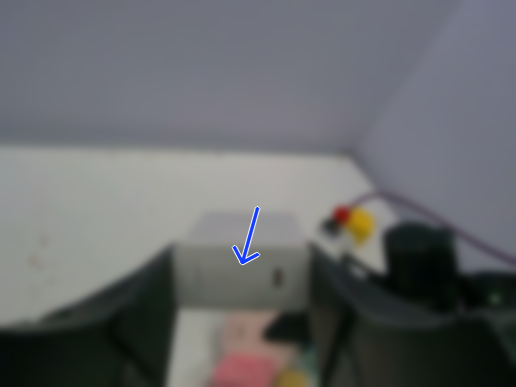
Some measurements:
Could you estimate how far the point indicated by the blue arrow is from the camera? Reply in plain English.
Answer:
Approximately 0.120 m.
